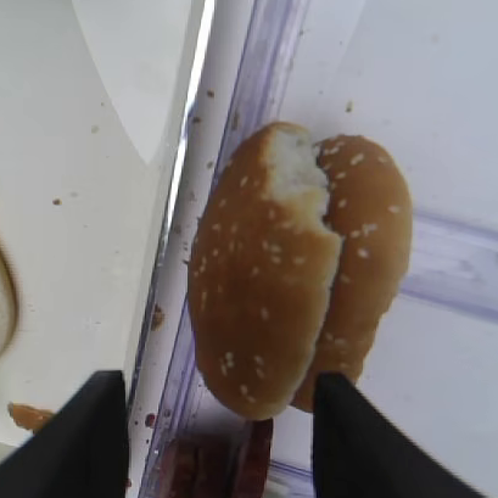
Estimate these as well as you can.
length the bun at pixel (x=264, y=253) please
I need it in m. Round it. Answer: Looks like 0.08 metres.
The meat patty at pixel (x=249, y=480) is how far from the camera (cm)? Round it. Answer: About 22 centimetres from the camera.
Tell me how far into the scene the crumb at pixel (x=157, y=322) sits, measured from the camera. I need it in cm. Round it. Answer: Roughly 25 centimetres from the viewpoint.
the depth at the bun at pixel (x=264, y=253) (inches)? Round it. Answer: 5 inches, roughly.
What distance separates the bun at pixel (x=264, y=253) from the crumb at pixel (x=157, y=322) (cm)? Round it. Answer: Looks like 12 centimetres.
